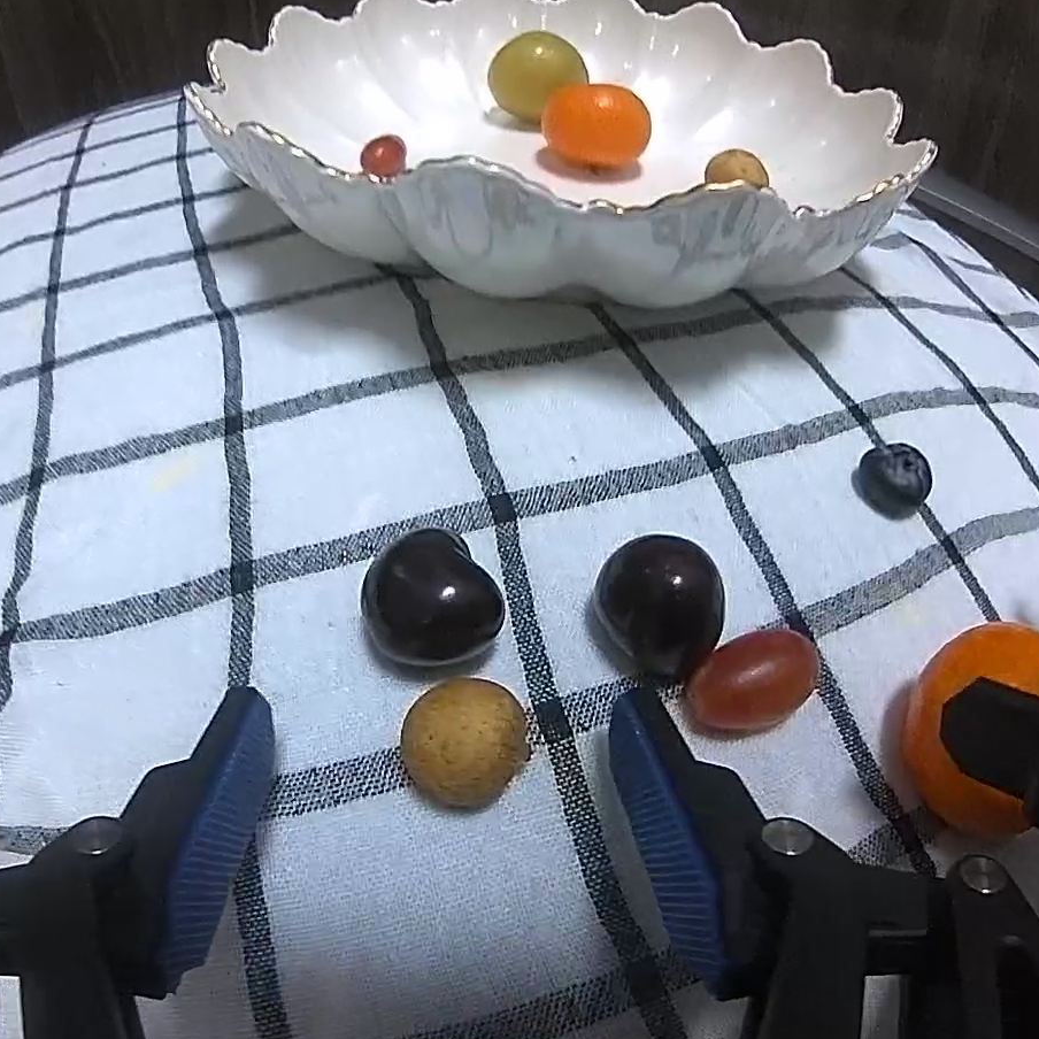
Operator: how wide the tan round fruit near x=463, y=741 is, in mm? No need to be exact. Spell it out.
Robot: twenty-two millimetres
Operator: How far is the tan round fruit near x=463, y=741 from where the picture was taken, in mm? No need to be exact. Spell it out.
Robot: one hundred fourteen millimetres
